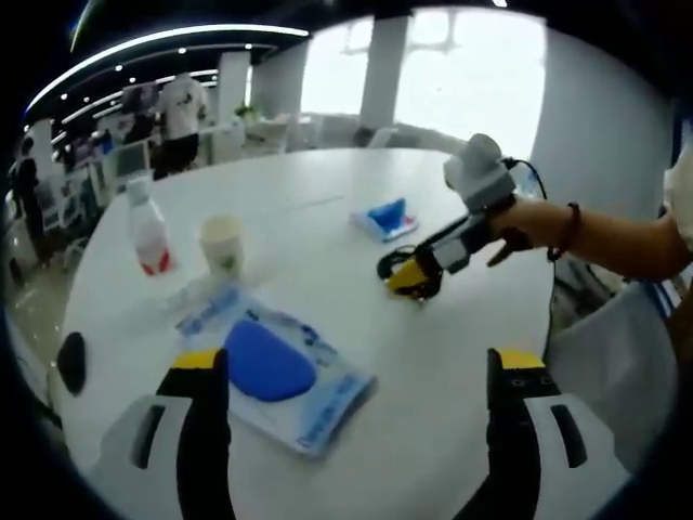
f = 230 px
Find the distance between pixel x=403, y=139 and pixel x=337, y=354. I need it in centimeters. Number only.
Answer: 284.9
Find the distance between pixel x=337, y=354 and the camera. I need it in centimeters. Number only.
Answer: 22.3
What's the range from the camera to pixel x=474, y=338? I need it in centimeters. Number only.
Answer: 26.5
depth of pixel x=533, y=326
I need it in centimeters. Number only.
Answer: 28.4
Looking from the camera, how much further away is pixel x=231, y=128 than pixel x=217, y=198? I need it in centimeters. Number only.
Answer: 177.2
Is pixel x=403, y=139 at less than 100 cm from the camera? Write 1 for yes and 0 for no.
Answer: 0
